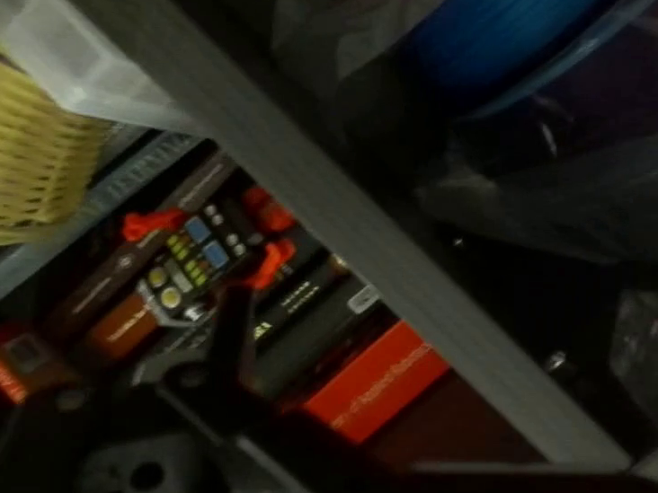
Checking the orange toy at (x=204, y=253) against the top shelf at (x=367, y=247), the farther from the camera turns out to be the orange toy.
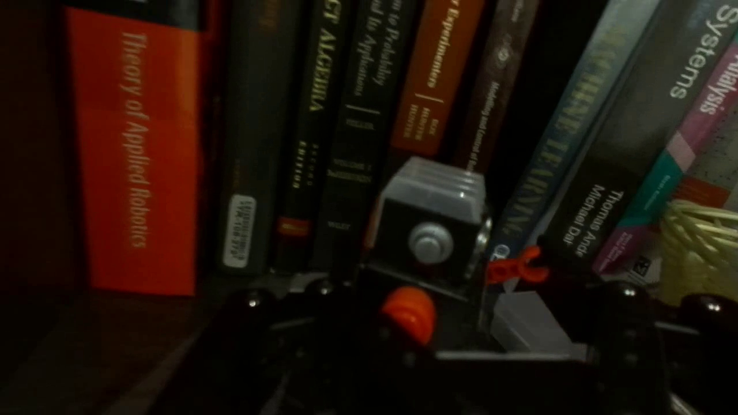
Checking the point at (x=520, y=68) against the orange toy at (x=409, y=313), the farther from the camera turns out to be the point at (x=520, y=68).
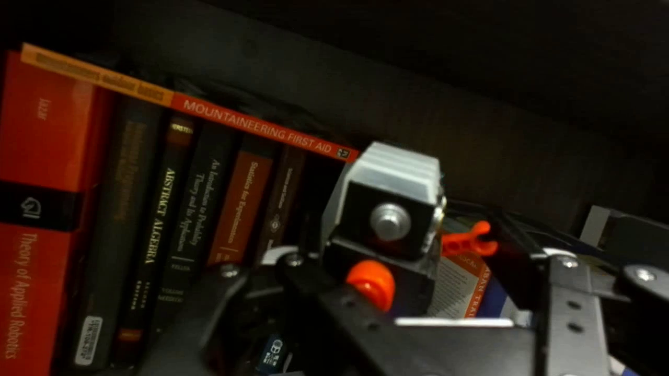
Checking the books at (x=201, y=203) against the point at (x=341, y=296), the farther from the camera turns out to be the books at (x=201, y=203).
